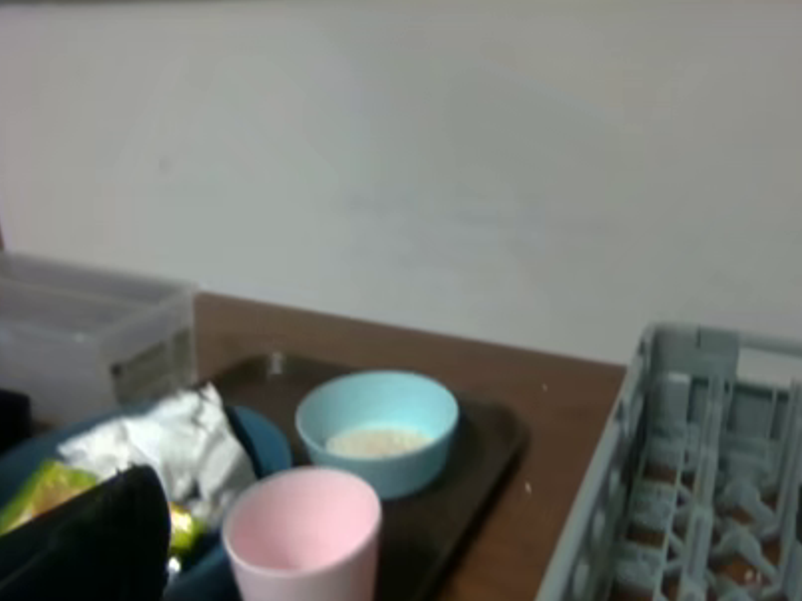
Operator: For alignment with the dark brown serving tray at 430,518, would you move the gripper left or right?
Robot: left
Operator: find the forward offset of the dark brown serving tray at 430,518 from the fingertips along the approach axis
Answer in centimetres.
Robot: 26.7
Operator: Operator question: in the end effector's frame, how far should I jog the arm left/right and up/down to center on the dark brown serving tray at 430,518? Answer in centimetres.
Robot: 3.0 to the left and 26.2 down
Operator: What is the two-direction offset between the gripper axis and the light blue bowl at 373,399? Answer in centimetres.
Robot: 8.3 to the left and 23.5 down
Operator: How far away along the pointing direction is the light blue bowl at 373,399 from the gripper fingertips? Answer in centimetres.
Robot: 37.0
